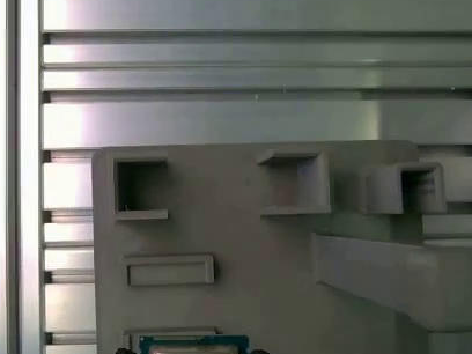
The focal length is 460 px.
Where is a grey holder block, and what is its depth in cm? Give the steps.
Position in the image: (395, 189)
Opposite edges: (360, 187), (443, 187)
Size in the image = 443 - 360 = 83 px
Physical size: about 4.9 cm
Distance = focal length * physical size / size in the image = 460 * 4.9 / 83 = 27.2 cm
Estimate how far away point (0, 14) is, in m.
0.306
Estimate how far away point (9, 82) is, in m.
0.305
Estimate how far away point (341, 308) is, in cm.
29.8
